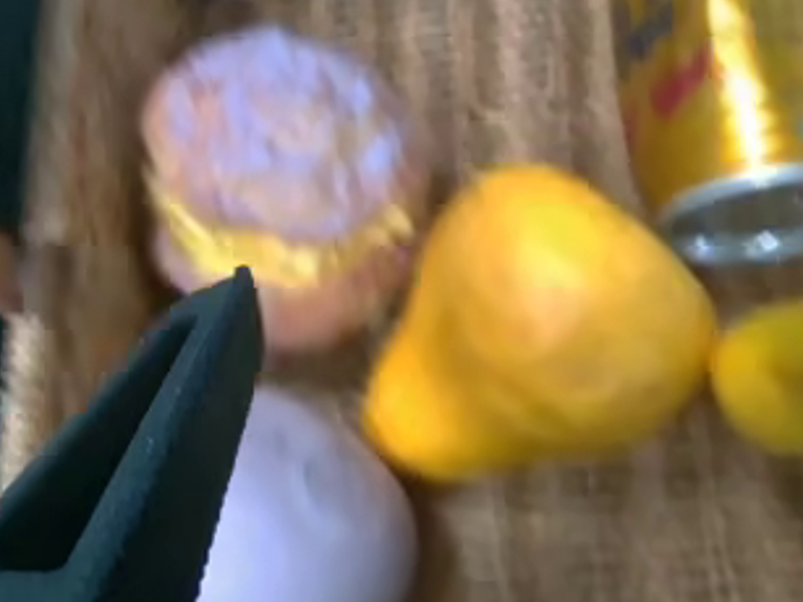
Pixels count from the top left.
What depth does the camera see the pale round food at 309,571 at? Roughly is fine. Answer in a sentence.

The distance between the lens and the pale round food at 309,571 is 0.18 meters.

For my lab report, what is the width of the yellow pear at 542,362? Roughly is fine. Answer in a sentence.

The yellow pear at 542,362 has a width of 0.07 meters.

what depth is the gold can at
Roughly is fine. Answer in a sentence.

The gold can has a depth from the camera of 0.19 meters.

Roughly how far is the yellow pear at 542,362 from the pale round food at 309,571 in the actual scene? Roughly is fine. Answer in a sentence.

The pale round food at 309,571 lies at a distance from the yellow pear at 542,362 of about 0.07 meters.

